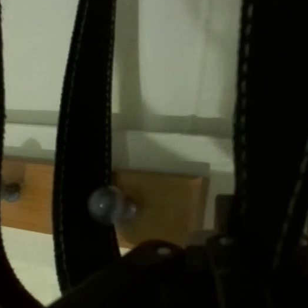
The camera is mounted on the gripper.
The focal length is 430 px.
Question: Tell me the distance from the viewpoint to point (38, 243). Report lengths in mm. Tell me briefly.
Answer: In camera coordinates, point (38, 243) has a depth of 273 mm.

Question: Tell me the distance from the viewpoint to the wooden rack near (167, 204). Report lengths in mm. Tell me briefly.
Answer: In camera coordinates, the wooden rack near (167, 204) has a depth of 220 mm.

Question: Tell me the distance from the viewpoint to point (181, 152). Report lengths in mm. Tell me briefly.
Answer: In camera coordinates, point (181, 152) has a depth of 236 mm.

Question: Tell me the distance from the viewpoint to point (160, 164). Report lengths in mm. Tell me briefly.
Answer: In camera coordinates, point (160, 164) has a depth of 239 mm.

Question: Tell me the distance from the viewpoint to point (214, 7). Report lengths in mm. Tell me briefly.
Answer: In camera coordinates, point (214, 7) has a depth of 260 mm.

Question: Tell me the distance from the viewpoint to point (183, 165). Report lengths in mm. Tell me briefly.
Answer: In camera coordinates, point (183, 165) has a depth of 233 mm.

